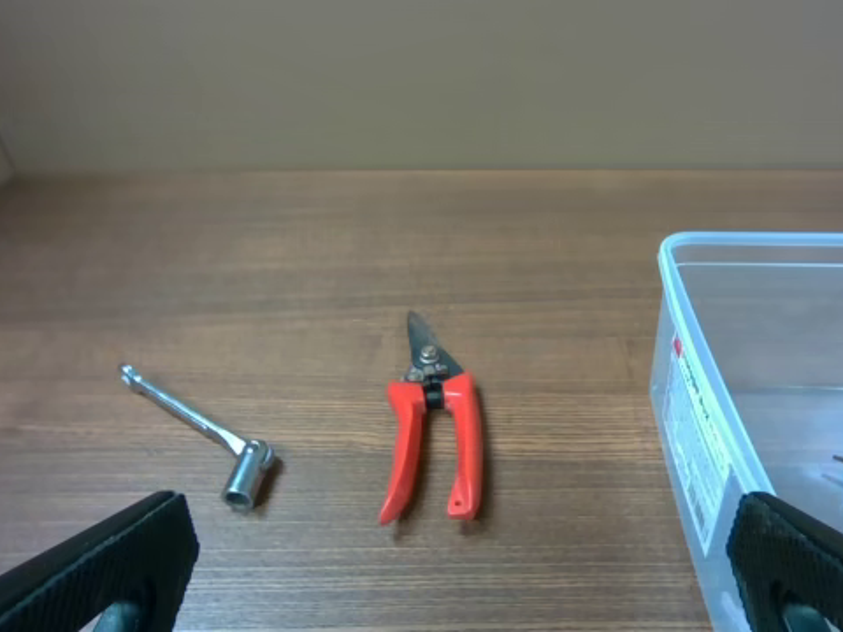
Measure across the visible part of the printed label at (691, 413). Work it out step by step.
Physical size ≈ 7.3 cm
Edge pixels: (674, 338), (716, 515)
Size in pixels = √((716 − 674)² + (515 − 338)²) = 182 px
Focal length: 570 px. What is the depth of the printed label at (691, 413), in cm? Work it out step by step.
Distance = focal length × physical size ÷ size in pixels = 570 × 7.3 ÷ 182 = 22.9 cm
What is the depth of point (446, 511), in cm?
28.1
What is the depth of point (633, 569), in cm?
25.4
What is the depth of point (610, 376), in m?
0.355
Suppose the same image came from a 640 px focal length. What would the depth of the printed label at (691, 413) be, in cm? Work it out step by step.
Distance = focal length × physical size ÷ size in pixels = 640 × 7.3 ÷ 182 = 25.7 cm
